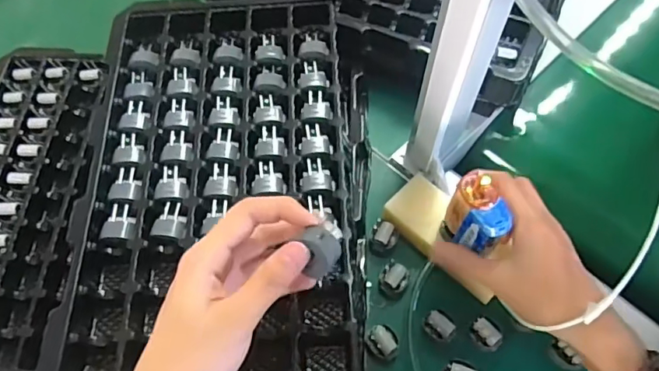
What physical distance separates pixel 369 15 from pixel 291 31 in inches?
4.85

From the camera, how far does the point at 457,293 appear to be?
0.456 m

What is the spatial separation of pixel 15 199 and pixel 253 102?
0.837 ft

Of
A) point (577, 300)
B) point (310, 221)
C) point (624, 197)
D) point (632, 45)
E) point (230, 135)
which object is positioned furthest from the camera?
point (632, 45)

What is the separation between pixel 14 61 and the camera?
21.86 inches

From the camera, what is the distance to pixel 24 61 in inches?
22.02

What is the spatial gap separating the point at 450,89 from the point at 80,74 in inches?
15.60

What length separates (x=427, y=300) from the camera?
44.9cm

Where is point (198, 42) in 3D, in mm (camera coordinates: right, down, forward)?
(-119, -129, 462)

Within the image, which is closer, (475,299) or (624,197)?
(475,299)

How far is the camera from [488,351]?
42.8cm

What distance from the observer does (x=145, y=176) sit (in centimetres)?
39.2

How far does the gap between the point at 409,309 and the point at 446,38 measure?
0.224 m

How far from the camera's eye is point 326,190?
385mm

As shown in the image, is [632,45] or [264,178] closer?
[264,178]

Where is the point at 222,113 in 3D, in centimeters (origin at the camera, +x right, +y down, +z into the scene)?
(-8.9, -6.0, 42.7)

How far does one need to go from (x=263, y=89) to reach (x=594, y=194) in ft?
1.161

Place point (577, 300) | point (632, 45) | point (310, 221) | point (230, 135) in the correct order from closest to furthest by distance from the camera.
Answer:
point (310, 221) → point (577, 300) → point (230, 135) → point (632, 45)

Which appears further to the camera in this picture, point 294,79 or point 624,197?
point 624,197

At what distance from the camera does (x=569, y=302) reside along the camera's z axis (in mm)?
372

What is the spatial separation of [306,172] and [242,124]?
2.69 inches

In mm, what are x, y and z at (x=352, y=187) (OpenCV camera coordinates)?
(21, 1, 481)

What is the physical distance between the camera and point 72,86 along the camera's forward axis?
54.4 cm
